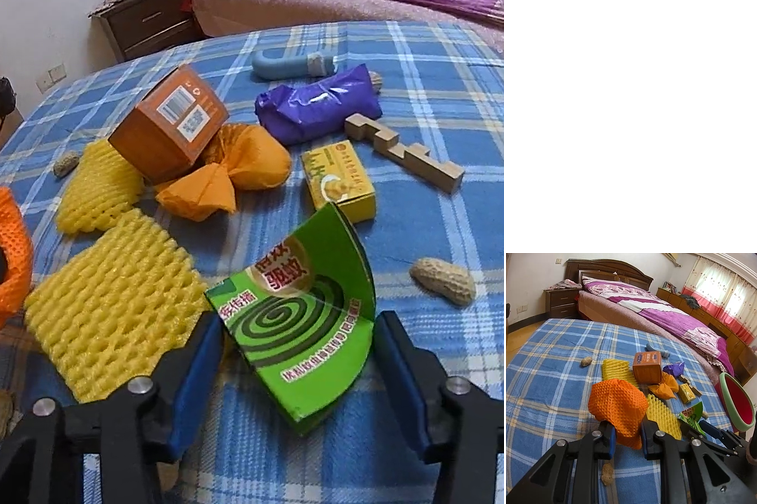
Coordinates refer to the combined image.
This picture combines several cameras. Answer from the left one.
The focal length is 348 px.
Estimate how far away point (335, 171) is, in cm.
15.8
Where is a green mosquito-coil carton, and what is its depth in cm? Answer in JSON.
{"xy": [302, 320], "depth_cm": 11.8}
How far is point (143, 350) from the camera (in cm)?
11.5
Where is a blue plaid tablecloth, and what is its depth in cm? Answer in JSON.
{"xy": [494, 190], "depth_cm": 15.9}
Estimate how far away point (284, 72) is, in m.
0.251
